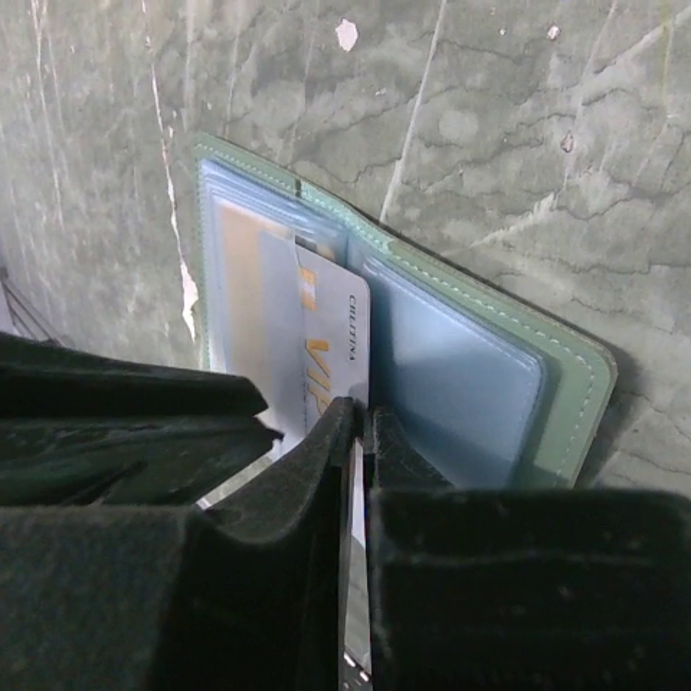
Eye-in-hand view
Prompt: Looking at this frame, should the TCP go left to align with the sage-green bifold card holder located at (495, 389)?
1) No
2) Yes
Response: 1) No

